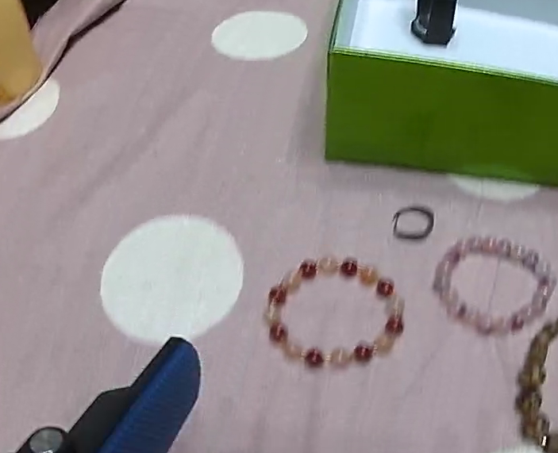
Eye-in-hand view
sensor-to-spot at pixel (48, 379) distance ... 8 in
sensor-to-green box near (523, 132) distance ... 9 in
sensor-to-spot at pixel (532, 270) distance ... 9 in
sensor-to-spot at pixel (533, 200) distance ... 10 in
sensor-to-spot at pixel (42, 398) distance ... 8 in
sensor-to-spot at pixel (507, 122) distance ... 9 in
